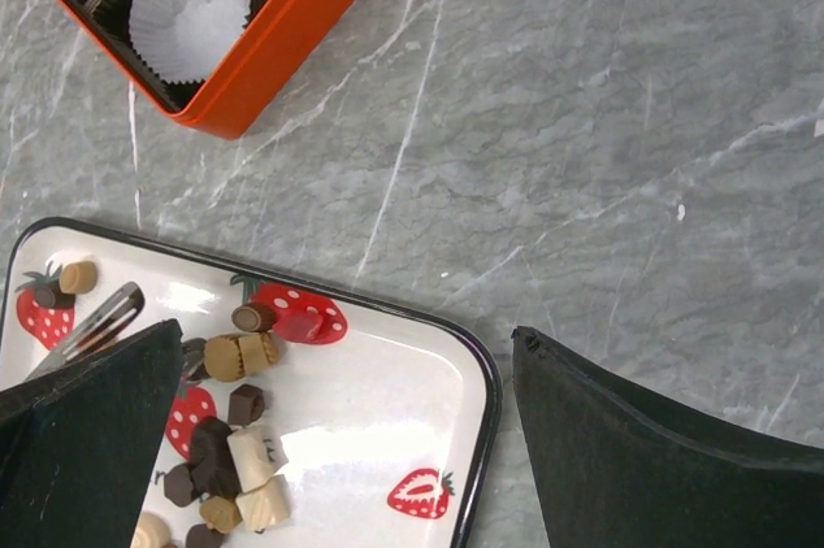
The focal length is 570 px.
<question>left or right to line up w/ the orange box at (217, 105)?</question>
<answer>left</answer>
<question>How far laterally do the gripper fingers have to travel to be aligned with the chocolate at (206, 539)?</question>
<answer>left: 9.7 cm</answer>
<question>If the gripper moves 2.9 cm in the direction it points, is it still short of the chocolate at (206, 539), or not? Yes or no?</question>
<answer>no</answer>
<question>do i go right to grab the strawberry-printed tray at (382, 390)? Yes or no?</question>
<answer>yes</answer>
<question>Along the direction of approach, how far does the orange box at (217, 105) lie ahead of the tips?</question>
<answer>19.5 cm</answer>
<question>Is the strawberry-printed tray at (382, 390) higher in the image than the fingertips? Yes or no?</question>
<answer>no</answer>
